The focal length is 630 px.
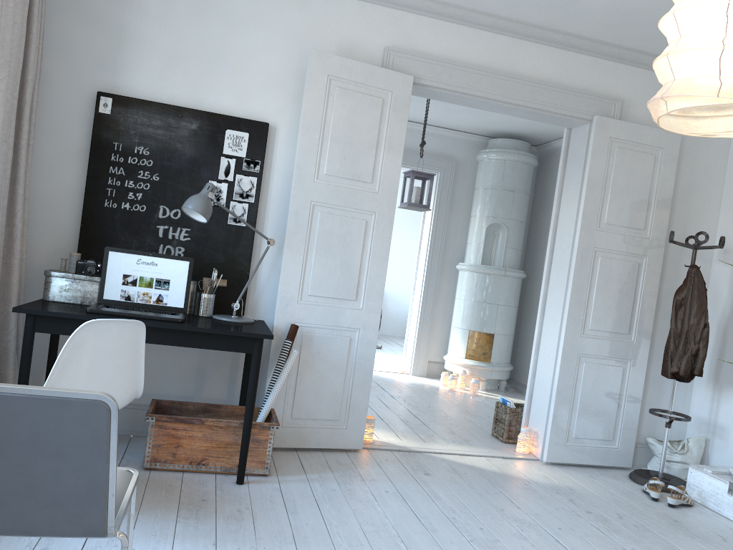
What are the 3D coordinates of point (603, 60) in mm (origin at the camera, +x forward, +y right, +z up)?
(4266, 1595, 1519)

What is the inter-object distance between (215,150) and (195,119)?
21cm

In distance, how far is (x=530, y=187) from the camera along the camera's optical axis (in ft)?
22.9

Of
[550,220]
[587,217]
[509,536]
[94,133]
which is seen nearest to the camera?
[509,536]

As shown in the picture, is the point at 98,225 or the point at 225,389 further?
the point at 225,389

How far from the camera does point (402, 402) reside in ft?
18.6

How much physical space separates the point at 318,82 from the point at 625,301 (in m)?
2.49

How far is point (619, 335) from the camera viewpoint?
14.2ft

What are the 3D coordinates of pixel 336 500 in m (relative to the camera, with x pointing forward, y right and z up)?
(3.09, -0.15, -1.04)

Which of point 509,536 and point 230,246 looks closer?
point 509,536

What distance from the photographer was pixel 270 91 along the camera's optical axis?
12.4 ft

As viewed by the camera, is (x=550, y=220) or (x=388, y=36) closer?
(x=388, y=36)

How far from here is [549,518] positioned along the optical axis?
3261mm

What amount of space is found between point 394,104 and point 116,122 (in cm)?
161

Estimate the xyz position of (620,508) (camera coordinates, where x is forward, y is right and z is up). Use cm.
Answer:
(358, 143, -125)

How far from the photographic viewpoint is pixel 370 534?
9.04 feet

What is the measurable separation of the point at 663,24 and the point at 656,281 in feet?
10.5

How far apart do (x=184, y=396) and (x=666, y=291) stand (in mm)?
3336

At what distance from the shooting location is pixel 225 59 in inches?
146

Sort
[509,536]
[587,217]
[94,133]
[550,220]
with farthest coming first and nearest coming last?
[550,220] > [587,217] > [94,133] > [509,536]

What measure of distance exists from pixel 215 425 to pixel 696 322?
2.99 m

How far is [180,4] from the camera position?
3.62 m

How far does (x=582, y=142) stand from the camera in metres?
4.33
